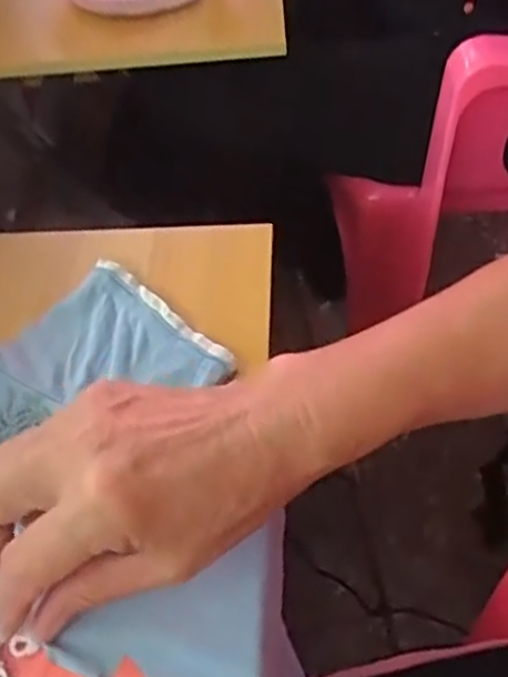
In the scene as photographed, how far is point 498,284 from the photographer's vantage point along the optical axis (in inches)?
12.74

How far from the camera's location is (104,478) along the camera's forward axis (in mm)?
259

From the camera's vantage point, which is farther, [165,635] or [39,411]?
[39,411]

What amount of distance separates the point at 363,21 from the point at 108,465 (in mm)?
685

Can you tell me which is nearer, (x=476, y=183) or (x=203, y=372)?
(x=203, y=372)

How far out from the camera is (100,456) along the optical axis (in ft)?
0.87

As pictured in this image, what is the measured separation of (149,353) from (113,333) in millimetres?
25

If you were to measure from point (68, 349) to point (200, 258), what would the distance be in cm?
10.5

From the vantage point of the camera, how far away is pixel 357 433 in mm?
297

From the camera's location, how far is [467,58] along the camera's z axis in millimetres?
657

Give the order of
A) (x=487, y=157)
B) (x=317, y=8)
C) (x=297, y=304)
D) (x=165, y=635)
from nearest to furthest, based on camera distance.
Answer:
1. (x=165, y=635)
2. (x=487, y=157)
3. (x=317, y=8)
4. (x=297, y=304)

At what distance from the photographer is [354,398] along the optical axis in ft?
0.97

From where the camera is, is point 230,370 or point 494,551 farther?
point 494,551

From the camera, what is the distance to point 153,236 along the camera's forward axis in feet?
1.51

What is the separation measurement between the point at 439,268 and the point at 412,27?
456 millimetres

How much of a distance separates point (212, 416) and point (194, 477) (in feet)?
0.09

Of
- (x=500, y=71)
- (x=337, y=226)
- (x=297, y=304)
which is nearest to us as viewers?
(x=500, y=71)

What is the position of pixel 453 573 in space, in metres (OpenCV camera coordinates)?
(0.226, 0.267, 0.852)

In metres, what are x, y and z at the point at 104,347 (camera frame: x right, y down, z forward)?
(-0.082, 0.005, 0.400)

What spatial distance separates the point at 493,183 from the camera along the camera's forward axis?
774 mm

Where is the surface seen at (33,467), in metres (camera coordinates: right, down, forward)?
(-0.083, 0.048, 0.274)

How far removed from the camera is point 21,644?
30.0 centimetres

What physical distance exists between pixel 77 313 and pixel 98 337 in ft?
0.07
